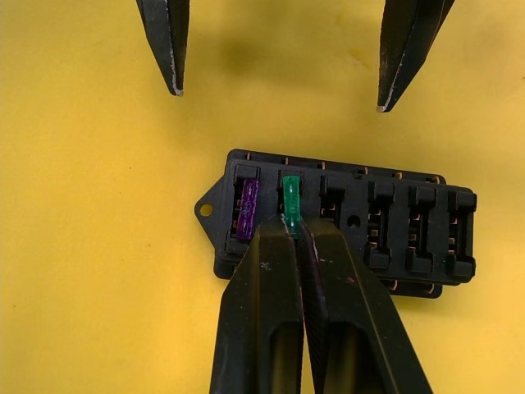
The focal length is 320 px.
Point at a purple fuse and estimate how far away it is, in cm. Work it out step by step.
Position in the image: (247, 209)
Edges: (243, 239), (251, 179)
Apparent span = sqrt((251 - 243)^2 + (239 - 179)^2) = 61 px
True span ≈ 2.1 cm
Depth = focal length * true span / apparent span = 320 * 2.1 / 61 = 11.0 cm
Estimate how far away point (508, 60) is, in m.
0.162
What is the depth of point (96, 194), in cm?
12.9
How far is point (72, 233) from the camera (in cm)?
12.6
